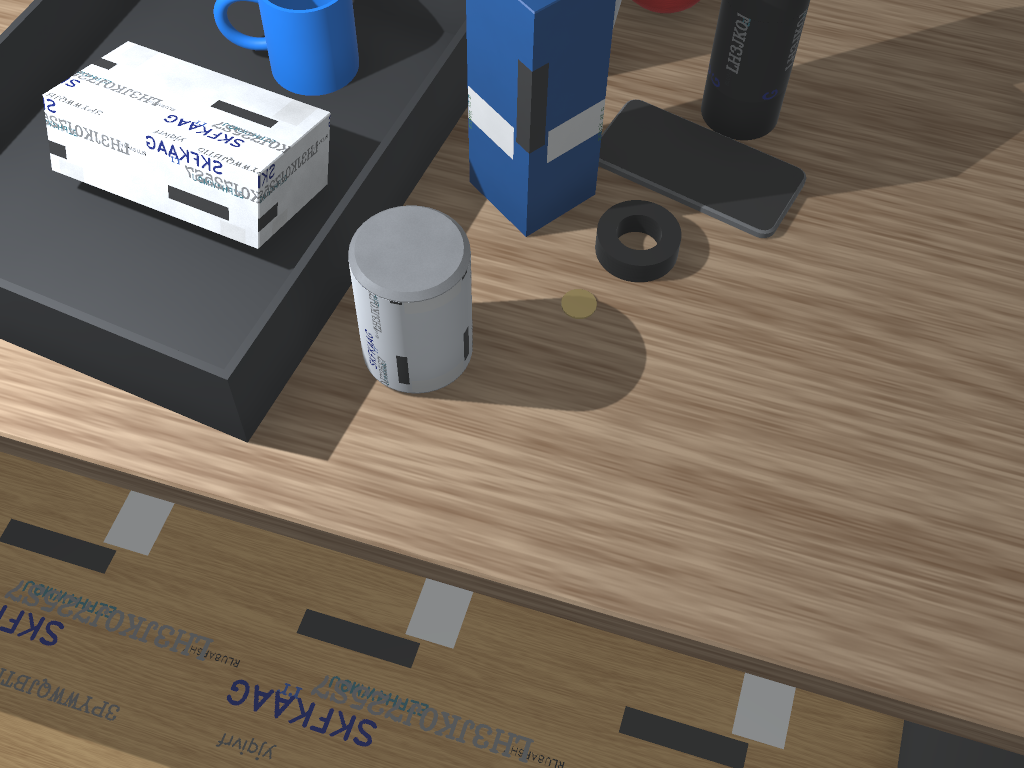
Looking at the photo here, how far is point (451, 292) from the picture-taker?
75.6cm

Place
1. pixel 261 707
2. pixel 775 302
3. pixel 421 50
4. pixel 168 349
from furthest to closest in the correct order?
pixel 261 707 → pixel 421 50 → pixel 775 302 → pixel 168 349

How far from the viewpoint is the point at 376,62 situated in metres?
0.999

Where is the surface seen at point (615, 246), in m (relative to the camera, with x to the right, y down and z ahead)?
(0.072, -0.096, 0.882)

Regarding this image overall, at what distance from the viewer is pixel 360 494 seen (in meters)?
0.796

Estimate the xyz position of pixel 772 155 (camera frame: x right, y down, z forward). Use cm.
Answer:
(19.7, -17.3, 95.6)

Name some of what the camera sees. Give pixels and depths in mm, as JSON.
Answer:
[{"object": "phone", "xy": [700, 168], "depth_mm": 937}, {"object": "coin", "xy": [578, 303], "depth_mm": 876}]

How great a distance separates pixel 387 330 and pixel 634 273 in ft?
0.649

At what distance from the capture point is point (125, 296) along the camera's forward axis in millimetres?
873

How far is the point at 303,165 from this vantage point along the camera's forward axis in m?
0.879

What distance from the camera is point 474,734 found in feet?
4.604

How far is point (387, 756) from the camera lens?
1.389m

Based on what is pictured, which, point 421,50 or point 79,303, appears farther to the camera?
point 421,50

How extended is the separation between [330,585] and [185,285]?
0.690 metres

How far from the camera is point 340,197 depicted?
923 millimetres

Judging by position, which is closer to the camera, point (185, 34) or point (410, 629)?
point (185, 34)

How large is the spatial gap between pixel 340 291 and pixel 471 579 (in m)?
0.226

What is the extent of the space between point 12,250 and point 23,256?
0.010m
